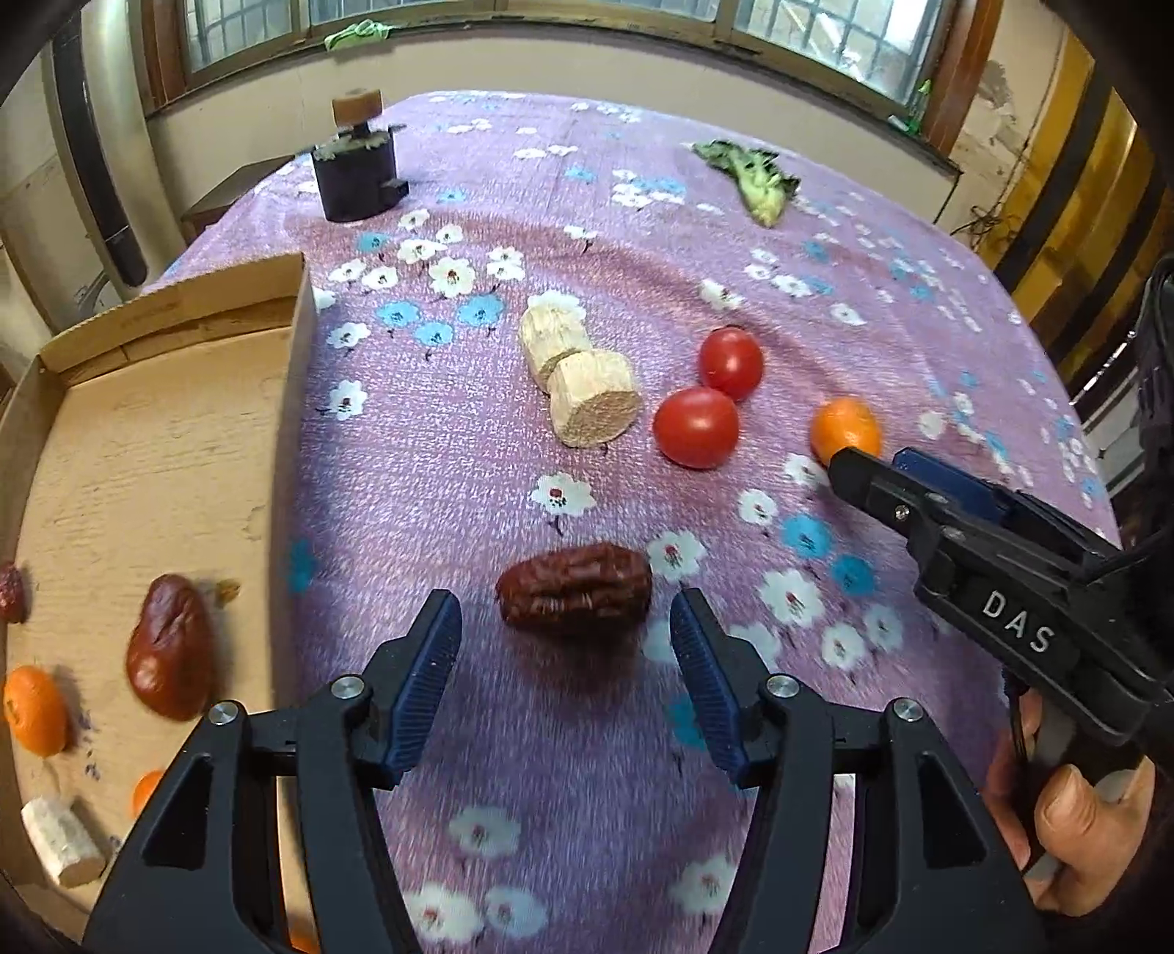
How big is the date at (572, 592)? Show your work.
Real size ≈ 4.3 cm
Endpoints: (498, 602), (651, 583)
Apparent size = √((651 − 498)² + (602 − 583)²) = 154 px
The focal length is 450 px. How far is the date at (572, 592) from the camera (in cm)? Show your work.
Depth = focal length × real size ÷ apparent size = 450 × 4.3 ÷ 154 = 12.6 cm
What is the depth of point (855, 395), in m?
0.182
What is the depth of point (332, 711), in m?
0.067
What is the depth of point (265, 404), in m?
0.161
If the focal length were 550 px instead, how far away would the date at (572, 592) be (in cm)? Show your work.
Depth = focal length × real size ÷ apparent size = 550 × 4.3 ÷ 154 = 15.4 cm
